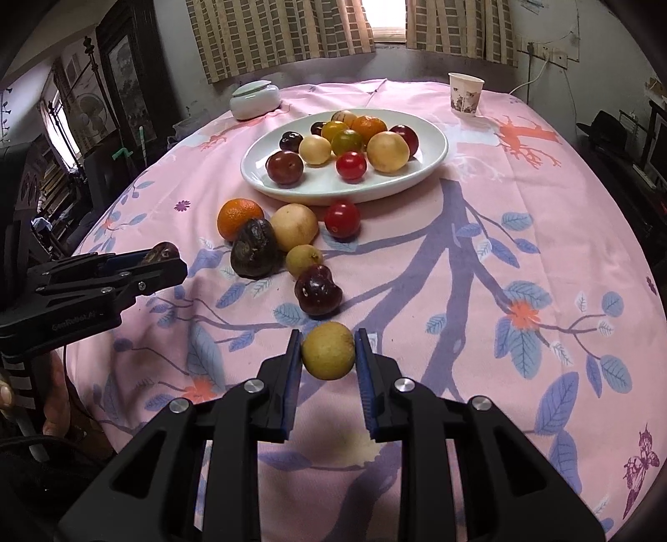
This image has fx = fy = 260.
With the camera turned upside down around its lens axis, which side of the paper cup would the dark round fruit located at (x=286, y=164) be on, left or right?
right
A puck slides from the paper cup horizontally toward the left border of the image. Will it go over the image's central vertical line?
yes
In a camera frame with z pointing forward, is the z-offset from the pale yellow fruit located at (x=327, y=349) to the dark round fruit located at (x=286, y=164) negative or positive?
positive
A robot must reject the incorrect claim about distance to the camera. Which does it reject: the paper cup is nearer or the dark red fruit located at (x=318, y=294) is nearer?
the paper cup is nearer
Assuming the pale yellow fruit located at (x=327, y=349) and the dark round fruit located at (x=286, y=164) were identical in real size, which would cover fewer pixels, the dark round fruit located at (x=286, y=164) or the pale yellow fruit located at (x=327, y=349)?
the dark round fruit
